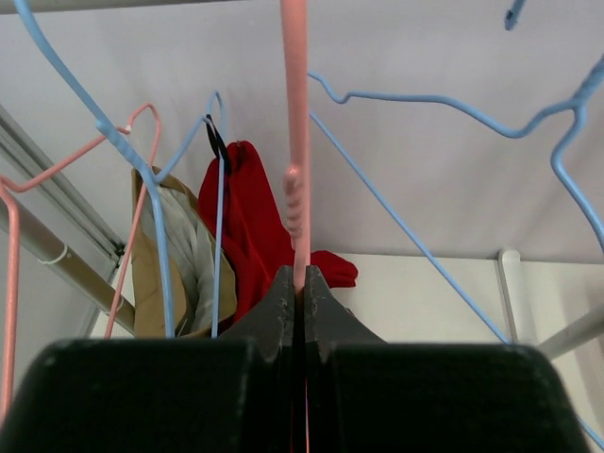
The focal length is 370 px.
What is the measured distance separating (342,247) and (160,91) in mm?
390

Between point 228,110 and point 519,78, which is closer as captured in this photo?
point 519,78

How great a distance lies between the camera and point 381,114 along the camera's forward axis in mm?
421

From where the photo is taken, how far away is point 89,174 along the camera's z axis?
575 mm

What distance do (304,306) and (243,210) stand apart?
0.27m

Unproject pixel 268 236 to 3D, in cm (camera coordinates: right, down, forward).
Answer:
(-3.4, 1.0, 35.3)

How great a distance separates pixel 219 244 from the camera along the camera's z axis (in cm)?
29.9

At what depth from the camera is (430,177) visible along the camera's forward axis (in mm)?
499

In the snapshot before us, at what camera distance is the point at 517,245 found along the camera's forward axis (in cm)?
61.3

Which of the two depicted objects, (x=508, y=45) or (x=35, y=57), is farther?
(x=35, y=57)

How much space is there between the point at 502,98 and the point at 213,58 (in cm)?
30.9

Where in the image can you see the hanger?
(295, 113)

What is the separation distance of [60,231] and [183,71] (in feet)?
1.28

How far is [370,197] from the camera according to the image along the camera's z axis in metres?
0.55

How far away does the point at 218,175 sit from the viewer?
0.35 meters

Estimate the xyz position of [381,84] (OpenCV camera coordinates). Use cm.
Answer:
(8.2, -14.9, 38.8)

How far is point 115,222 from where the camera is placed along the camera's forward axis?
68.8 cm

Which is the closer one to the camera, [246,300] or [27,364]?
[246,300]
